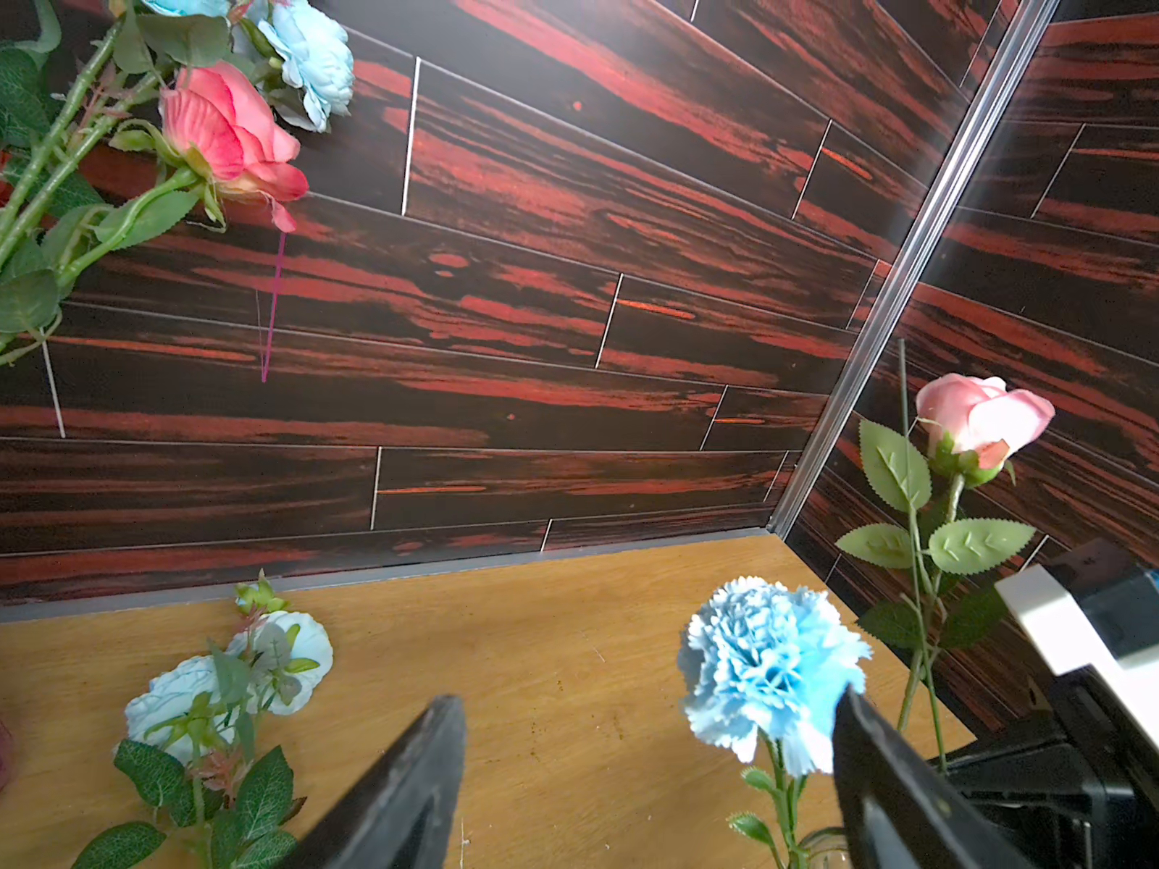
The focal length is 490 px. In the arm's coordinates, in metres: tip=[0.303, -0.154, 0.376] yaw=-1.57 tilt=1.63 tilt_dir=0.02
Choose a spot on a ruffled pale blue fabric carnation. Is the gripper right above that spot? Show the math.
Ruffled pale blue fabric carnation: at (768, 668)
Where the gripper would land: below the image
Offset right in the image ≈ 0.054 m
Offset up in the image ≈ 0.053 m
Image right, in the arm's axes = (cos(yaw), sin(yaw)) = (cos(-1.57), sin(-1.57)) = (0.001, -1.000)
Image up, in the arm's axes = (-sin(yaw), cos(yaw)) = (1.000, 0.001)
Move = offset right × image right + offset up × image up = 0.054 × (0.001, -1.000) + 0.053 × (1.000, 0.001) = (0.053, -0.054) m
Goal = tip + move = (0.303, -0.154) + (0.053, -0.054) = (0.356, -0.208) m
Length of the move = √(0.053² + (-0.054)²) = 0.076 m
Lined up (within 0.02 m)? 0.076 ≥ 0.02, so no
